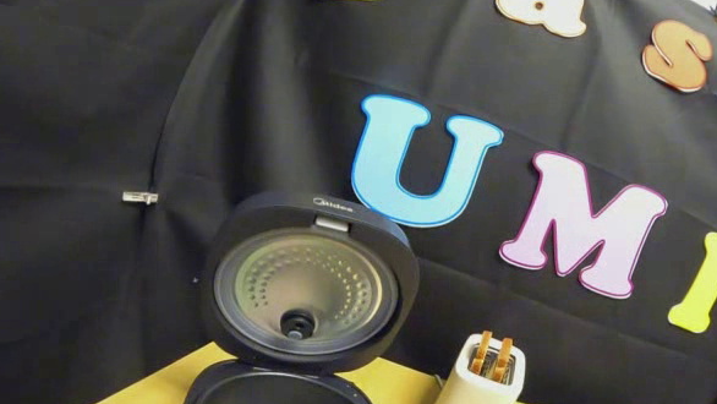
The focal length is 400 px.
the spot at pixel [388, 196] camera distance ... 91.1 cm
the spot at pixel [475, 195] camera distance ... 86.3 cm
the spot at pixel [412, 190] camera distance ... 89.8 cm
